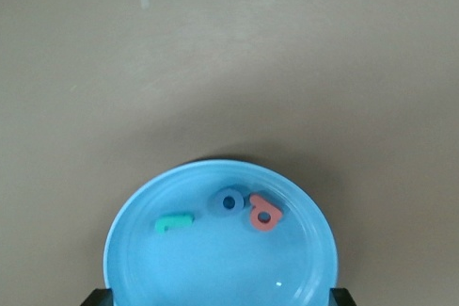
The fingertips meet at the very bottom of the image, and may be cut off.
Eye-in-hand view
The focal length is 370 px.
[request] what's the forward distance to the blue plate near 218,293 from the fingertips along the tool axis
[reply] About 160mm along the axis.
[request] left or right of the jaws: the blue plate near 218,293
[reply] My answer: left.
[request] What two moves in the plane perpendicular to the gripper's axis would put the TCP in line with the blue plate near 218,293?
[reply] Move 14mm left and 74mm down.
